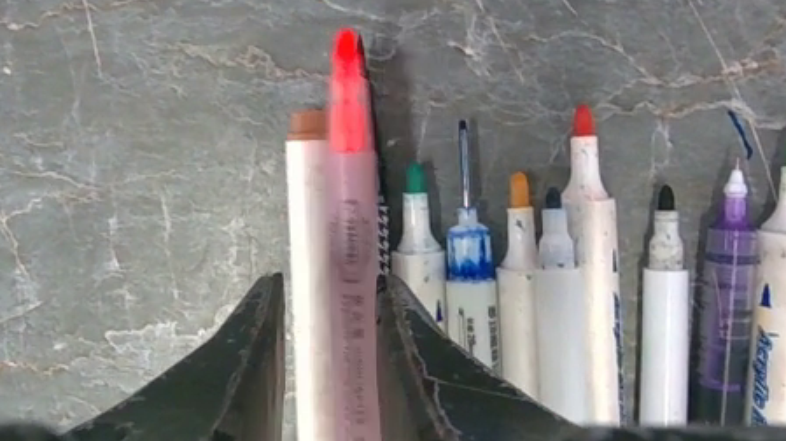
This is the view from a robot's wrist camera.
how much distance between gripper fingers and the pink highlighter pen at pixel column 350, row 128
about 3.7 centimeters
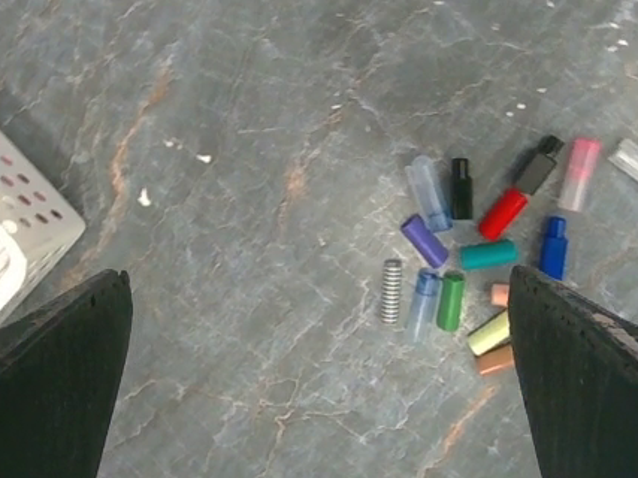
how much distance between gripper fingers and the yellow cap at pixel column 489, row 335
about 24.6 centimeters
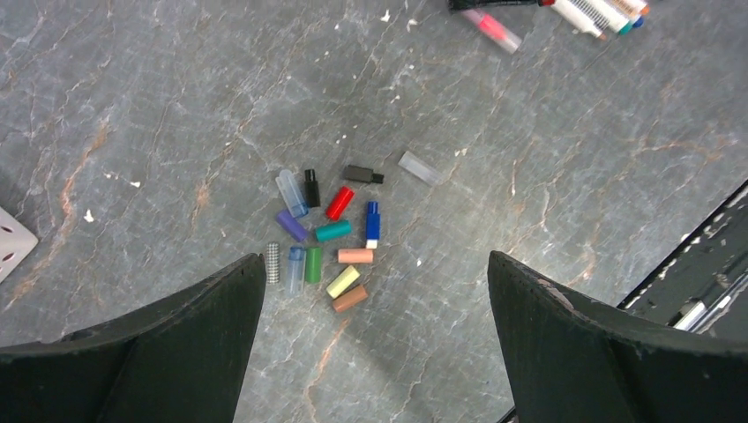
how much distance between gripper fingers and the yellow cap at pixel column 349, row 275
about 19.0 centimeters
